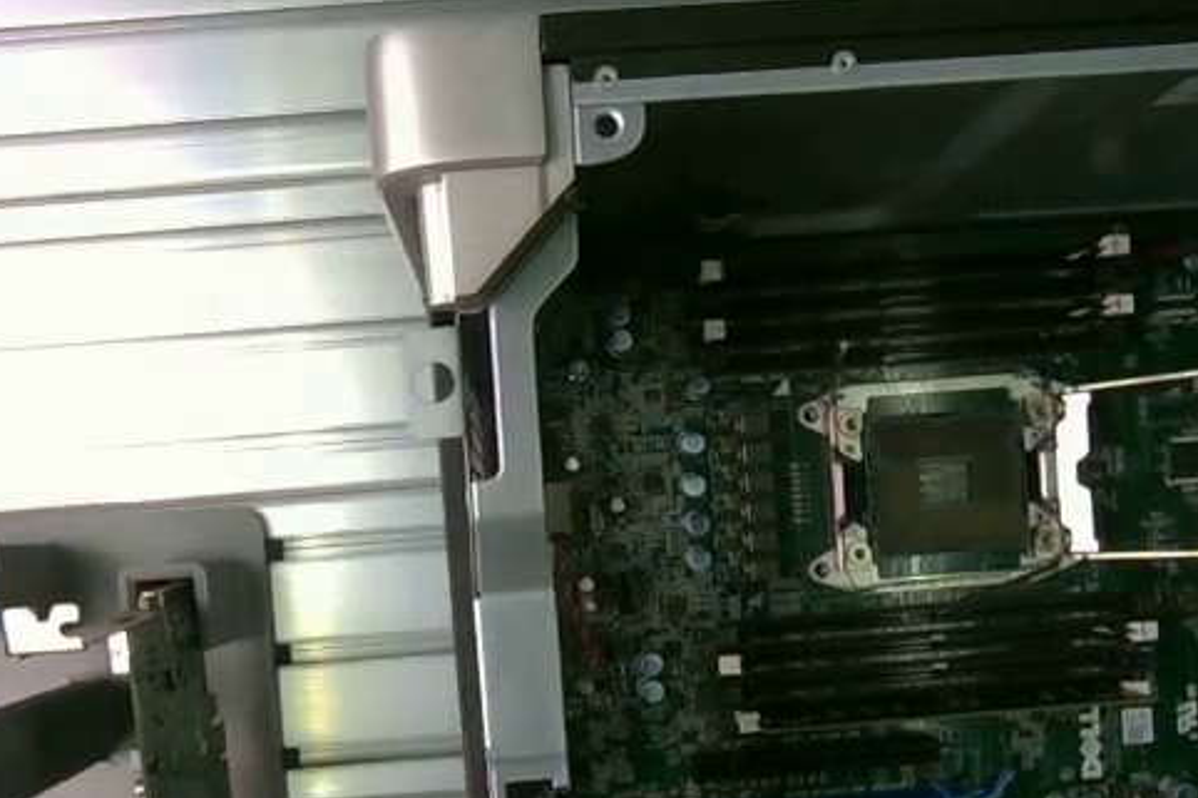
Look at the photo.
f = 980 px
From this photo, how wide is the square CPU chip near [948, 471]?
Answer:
5.7 centimeters
